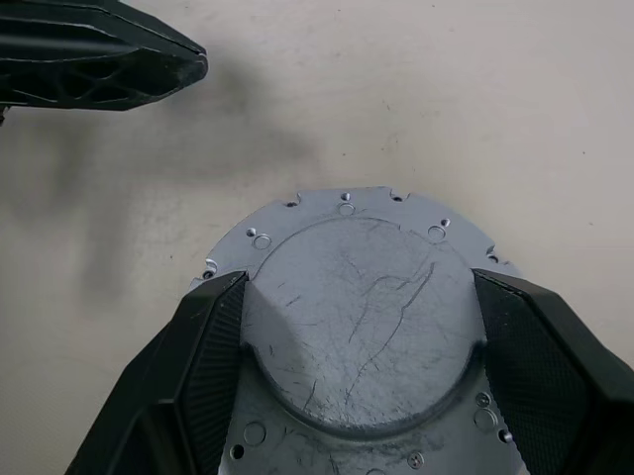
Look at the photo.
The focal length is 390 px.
- the lid at pixel (357, 317) camera distance: 9.3 cm
- camera range to the spot at pixel (134, 180): 15.6 cm
- the spot at pixel (157, 131) depth from viewpoint: 16.9 cm
- the spot at pixel (286, 293) distance from lens: 9.7 cm
- nearer of the spot at pixel (231, 443) and the spot at pixel (158, 97): the spot at pixel (231, 443)
- viewer distance to the spot at pixel (132, 42): 10.6 cm
- the spot at pixel (396, 220) distance from lens: 11.0 cm
